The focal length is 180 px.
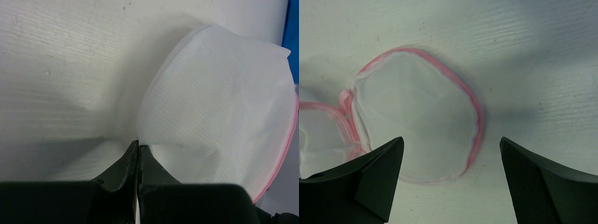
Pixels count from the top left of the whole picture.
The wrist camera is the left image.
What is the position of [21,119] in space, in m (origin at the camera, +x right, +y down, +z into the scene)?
(-0.079, 0.003, 0.108)

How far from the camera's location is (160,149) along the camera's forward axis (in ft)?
0.472

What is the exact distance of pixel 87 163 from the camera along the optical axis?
0.146 metres

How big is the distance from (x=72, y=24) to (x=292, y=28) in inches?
17.46

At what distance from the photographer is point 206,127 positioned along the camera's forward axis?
14.5cm

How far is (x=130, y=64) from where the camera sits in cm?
15.1

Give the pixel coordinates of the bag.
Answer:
(219, 93)

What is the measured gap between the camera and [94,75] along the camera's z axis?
0.132 metres

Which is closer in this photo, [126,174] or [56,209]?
[56,209]

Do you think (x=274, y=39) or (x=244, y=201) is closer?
(x=244, y=201)

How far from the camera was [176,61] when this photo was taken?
14.3 cm

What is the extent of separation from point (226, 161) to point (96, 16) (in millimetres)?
146

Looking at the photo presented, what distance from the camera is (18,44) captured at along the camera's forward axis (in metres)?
0.099

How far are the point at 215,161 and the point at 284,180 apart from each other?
72.7 centimetres

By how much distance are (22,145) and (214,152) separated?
0.136 metres

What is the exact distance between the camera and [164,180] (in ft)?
0.244

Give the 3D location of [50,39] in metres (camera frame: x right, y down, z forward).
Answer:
(-0.061, -0.044, 0.108)

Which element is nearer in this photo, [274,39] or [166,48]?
[166,48]
